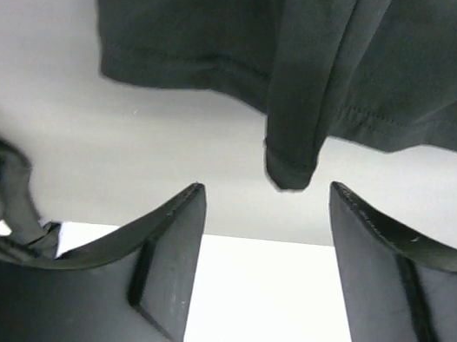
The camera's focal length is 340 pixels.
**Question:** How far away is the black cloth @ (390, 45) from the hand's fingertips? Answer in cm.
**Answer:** approx. 8.1 cm

